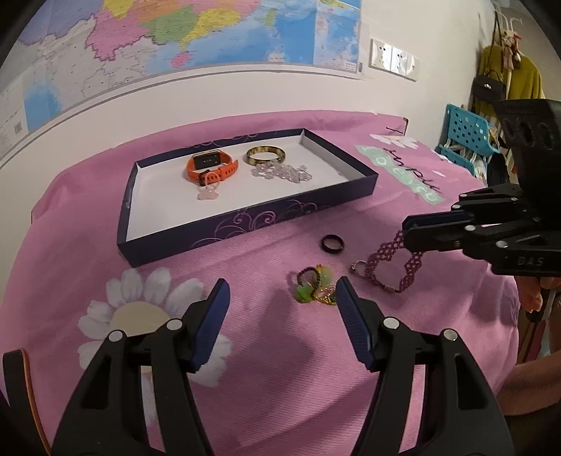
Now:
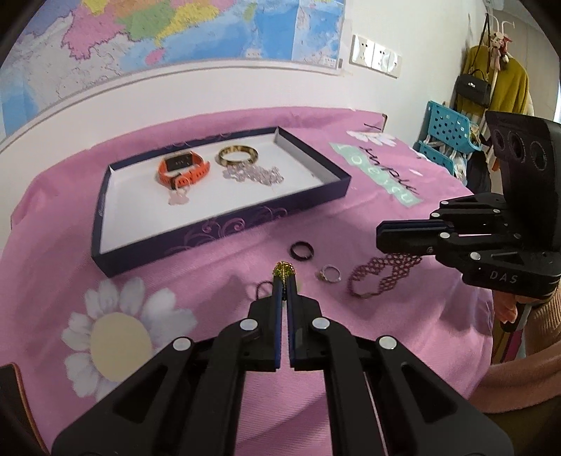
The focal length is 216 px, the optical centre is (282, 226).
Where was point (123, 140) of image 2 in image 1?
[150, 139]
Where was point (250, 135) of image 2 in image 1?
[276, 136]
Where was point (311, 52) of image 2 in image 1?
[331, 56]
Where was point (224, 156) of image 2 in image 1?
[252, 155]
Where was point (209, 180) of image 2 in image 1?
[238, 178]
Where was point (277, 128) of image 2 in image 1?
[303, 130]
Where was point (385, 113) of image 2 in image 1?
[406, 116]
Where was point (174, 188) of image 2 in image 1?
[202, 184]
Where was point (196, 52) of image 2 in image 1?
[221, 56]
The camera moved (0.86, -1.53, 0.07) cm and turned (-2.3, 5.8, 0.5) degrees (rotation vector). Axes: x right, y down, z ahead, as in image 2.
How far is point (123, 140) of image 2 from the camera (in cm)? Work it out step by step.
Match in image 1: (150, 139)
Lens distortion: too large to triangulate
Depth by eye ≈ 28.5 cm
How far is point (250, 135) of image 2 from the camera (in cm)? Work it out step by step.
Match in image 1: (276, 136)
Lens distortion: too large to triangulate
Depth by eye ≈ 34.4 cm
